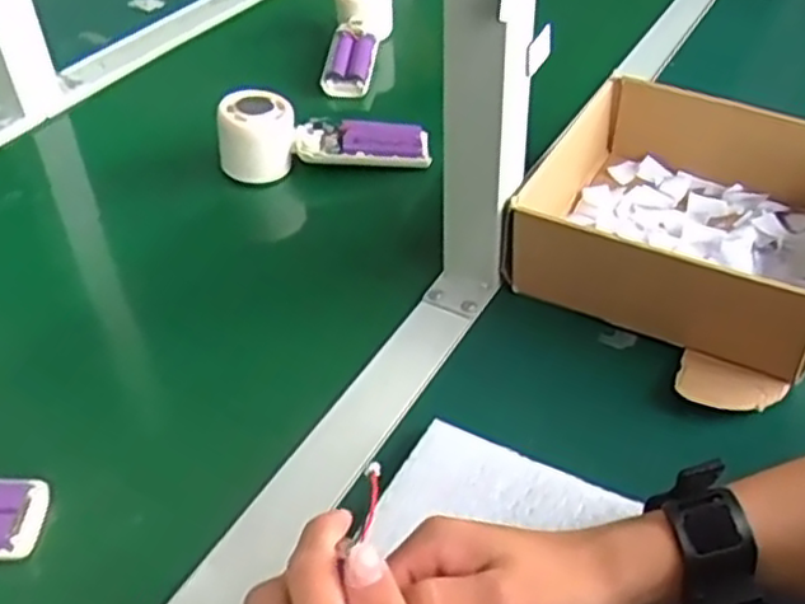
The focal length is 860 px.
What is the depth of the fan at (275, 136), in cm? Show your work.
Endpoints: (218, 152), (427, 131)
Physical size ~ 16.8 cm
Size in pixels = sqrt((427 - 218)**2 + (152 - 131)**2) = 210 px
Depth = focal length * physical size / size in pixels = 860 * 16.8 / 210 = 68.8 cm
